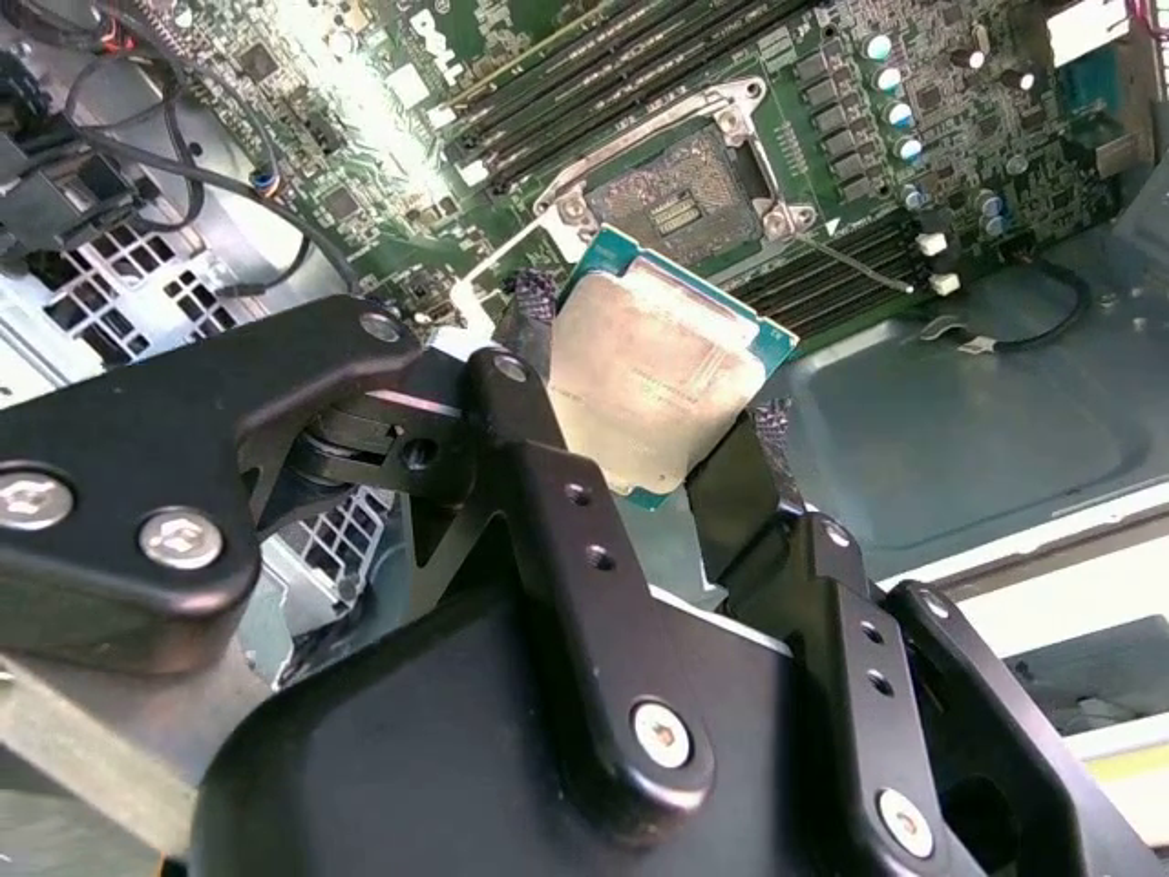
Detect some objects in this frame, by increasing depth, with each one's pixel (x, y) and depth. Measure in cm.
- black cable: [143, 31], 26.3 cm
- black cable: [1062, 274], 28.9 cm
- green motherboard: [821, 165], 29.0 cm
- black cable: [196, 190], 29.3 cm

